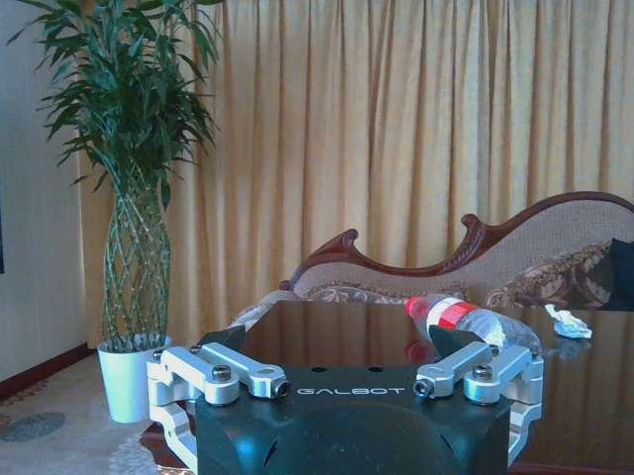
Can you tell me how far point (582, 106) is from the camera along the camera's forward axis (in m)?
2.21

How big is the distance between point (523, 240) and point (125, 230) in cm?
179.8

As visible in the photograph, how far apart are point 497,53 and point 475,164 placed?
66.2cm

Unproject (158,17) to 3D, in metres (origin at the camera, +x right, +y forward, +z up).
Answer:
(-0.789, 1.860, 1.094)

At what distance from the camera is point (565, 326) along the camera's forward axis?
0.52m

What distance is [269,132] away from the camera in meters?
2.35

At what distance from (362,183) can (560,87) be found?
1.25 meters

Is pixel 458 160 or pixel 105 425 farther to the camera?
pixel 458 160

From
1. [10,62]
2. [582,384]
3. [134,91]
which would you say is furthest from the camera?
[10,62]

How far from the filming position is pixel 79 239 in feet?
8.13

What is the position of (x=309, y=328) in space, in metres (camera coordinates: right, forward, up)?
(-0.017, 0.557, -0.122)

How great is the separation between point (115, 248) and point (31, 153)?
3.118 feet

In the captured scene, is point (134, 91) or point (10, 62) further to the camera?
point (10, 62)

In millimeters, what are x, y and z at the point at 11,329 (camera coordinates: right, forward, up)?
(-1643, 2027, -457)

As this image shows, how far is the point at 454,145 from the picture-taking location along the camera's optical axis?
2.27 meters

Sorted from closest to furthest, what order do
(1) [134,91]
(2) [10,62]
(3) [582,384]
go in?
(3) [582,384]
(1) [134,91]
(2) [10,62]

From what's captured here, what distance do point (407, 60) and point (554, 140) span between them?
966 mm

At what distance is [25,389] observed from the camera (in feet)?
6.75

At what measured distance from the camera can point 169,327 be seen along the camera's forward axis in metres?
2.43

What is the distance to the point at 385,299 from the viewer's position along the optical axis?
1.61 m

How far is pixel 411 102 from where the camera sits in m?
2.26

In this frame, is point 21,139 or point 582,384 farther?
point 21,139

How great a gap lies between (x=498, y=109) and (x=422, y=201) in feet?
2.24
